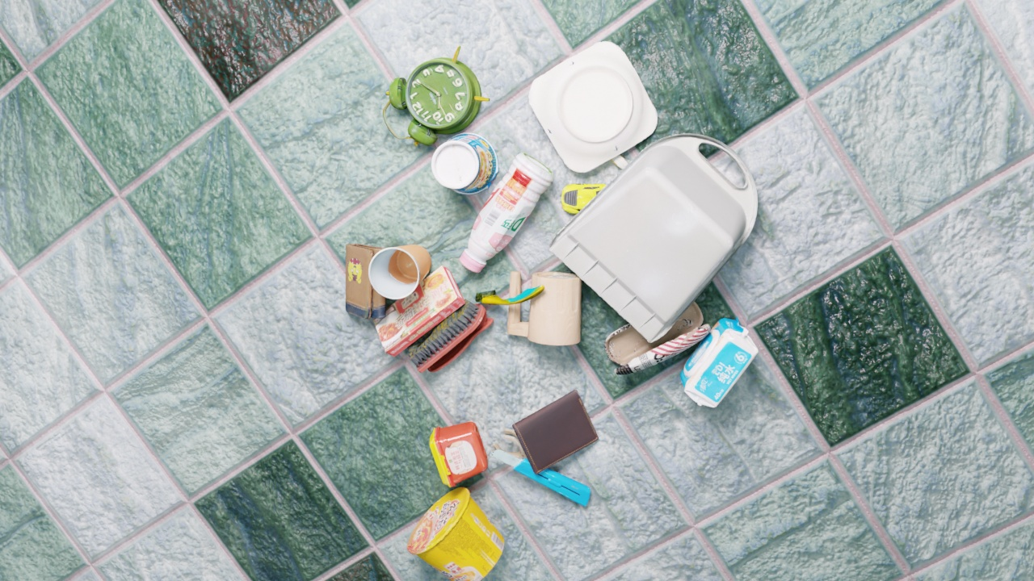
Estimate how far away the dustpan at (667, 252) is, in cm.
110.7
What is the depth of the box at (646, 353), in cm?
116.2
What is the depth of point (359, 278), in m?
1.181
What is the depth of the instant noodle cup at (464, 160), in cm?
112.1
